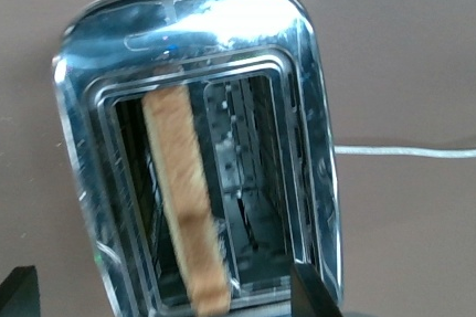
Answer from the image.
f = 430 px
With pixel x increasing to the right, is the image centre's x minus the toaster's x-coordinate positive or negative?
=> negative
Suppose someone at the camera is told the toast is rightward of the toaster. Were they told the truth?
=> no
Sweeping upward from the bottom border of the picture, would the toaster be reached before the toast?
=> no
